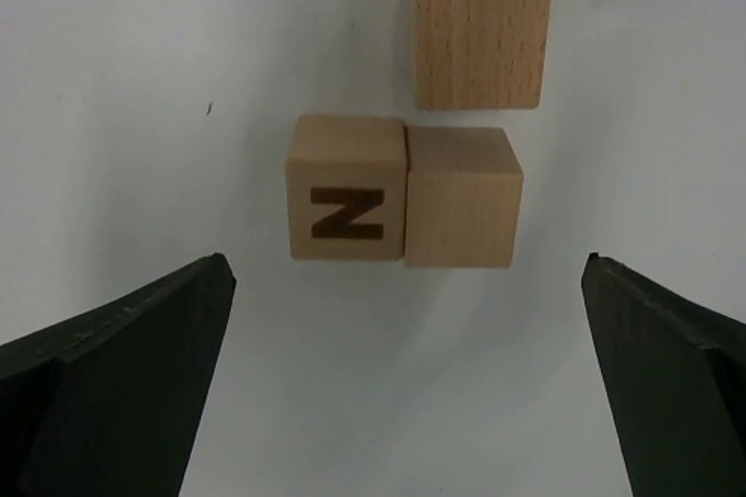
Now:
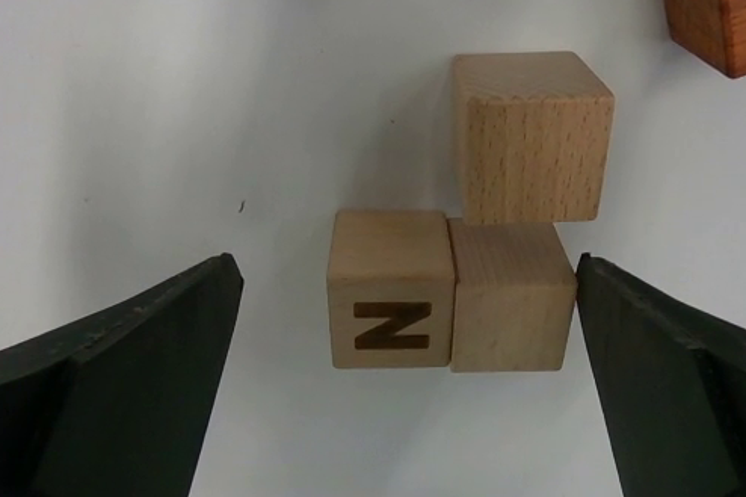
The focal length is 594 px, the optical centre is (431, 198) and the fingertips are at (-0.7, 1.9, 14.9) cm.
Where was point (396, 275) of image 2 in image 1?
[351, 161]
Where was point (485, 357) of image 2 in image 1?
[437, 250]
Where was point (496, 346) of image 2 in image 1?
[447, 239]
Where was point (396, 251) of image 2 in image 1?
[353, 144]
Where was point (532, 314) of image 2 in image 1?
[481, 205]
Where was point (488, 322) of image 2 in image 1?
[439, 213]
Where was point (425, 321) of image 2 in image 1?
[378, 209]
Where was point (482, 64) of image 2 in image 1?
out of view
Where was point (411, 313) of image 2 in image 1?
[365, 200]
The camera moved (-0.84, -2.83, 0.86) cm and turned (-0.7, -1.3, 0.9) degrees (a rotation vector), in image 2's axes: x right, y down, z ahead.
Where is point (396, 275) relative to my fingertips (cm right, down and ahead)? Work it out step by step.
Match in image 1: (351, 161)
Lens distortion: small
Without the rotation = (351, 161) rotated by (0.7, 1.3, -0.9) degrees = (364, 155)
Shift in y = 155 - 275 = -120 px
Pixels from centre = 155 - 198 = -43 px
Depth = (focal length * move down - pixels from centre * move ahead) / shift = (594 * (-2.83) - (-43) * 0.86) / (-120) = (-1681.02 - (-36.98)) / (-120) = -1644.04 / (-120) = 13.7 cm
Right of the camera = (x - centre x) * depth / focal length = (396 - 431) * 13.7 / 594 = -0.8 cm
Down from the camera = (y - centre y) * depth / focal length = (275 - 198) * 13.7 / 594 = 1.8 cm
From the fingertips = (right, down, depth) - fingertips = (-0.8, 1.8, 13.7) - (-0.7, 1.9, 14.9) = (-0.1, -0.1, -1.2) cm
Would the fingertips close on that exact spot? yes
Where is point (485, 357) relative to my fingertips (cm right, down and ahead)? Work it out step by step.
Match in image 1: (437, 250)
Lens distortion: small
Without the rotation = (437, 250) rotated by (0.7, 1.3, -0.9) degrees = (451, 243)
Shift in y = 243 - 357 = -114 px
Pixels from centre = 243 - 198 = 45 px
Depth = (focal length * move down - pixels from centre * move ahead) / shift = (594 * (-2.83) - 45 * 0.86) / (-114) = (-1681.02 - 38.7) / (-114) = -1719.72 / (-114) = 15.1 cm
Right of the camera = (x - centre x) * depth / focal length = (485 - 431) * 15.1 / 594 = 1.4 cm
Down from the camera = (y - centre y) * depth / focal length = (357 - 198) * 15.1 / 594 = 4.0 cm
From the fingertips = (right, down, depth) - fingertips = (1.4, 4.0, 15.1) - (-0.7, 1.9, 14.9) = (2.1, 2.1, 0.2) cm
Would the fingertips close on that exact spot? maybe
